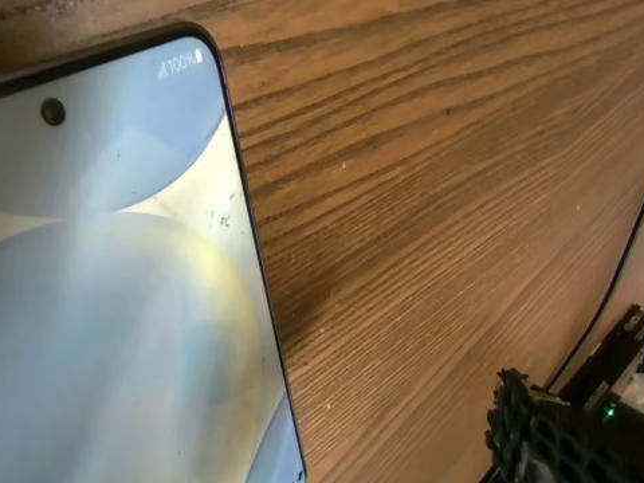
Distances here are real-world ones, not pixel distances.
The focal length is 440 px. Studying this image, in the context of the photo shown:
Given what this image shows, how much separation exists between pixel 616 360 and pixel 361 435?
370 millimetres

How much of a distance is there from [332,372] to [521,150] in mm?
122

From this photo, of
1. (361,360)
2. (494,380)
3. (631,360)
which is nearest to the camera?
(361,360)

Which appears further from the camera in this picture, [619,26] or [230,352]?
[619,26]

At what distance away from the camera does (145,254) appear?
0.289ft

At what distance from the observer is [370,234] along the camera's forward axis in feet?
0.46

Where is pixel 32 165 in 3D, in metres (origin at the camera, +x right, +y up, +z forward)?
(-0.048, 0.012, 0.068)

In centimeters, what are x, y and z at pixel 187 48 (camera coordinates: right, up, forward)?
(-2.6, 3.7, 8.1)

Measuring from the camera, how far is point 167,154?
8.5 centimetres

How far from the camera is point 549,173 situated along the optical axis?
0.22 m

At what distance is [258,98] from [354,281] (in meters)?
0.07

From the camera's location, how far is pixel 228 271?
0.11 m

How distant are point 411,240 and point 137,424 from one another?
10.5 cm

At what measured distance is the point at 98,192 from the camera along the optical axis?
7.7 cm

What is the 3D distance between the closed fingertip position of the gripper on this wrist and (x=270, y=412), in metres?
0.05

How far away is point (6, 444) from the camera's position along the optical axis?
0.07 m

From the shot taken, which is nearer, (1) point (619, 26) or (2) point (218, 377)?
(2) point (218, 377)

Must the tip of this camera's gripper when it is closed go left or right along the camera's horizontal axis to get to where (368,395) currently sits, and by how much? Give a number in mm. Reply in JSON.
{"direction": "right", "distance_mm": 26}

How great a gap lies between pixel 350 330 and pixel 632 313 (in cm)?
46.4

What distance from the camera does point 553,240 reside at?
254 millimetres

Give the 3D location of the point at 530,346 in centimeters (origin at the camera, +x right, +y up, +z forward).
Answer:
(14.1, -7.1, 30.3)

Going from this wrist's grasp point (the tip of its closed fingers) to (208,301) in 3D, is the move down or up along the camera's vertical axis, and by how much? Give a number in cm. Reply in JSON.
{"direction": "up", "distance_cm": 1.9}

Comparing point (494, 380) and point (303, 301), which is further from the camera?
point (494, 380)

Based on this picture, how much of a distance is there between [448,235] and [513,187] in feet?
0.15

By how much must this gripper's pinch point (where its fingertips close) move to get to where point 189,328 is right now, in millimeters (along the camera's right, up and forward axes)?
(-25, 13, 8)

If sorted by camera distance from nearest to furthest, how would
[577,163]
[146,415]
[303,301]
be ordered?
[146,415], [303,301], [577,163]

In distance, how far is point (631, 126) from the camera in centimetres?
27.0
